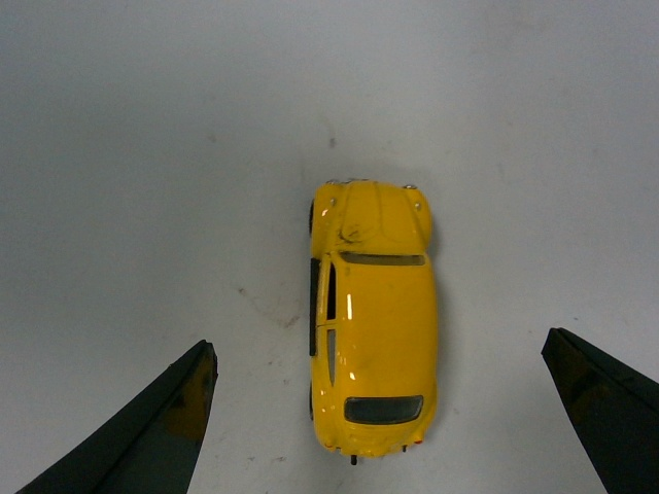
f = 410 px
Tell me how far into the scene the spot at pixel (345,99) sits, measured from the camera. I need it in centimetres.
About 18.9 centimetres.
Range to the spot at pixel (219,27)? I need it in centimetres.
About 18.8 centimetres.
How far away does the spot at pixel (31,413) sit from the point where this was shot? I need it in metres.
About 0.142 metres.
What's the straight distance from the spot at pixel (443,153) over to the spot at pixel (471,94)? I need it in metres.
About 0.038 metres.
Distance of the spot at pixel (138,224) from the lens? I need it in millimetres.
About 162 millimetres.
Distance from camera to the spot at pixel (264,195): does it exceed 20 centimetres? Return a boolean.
False
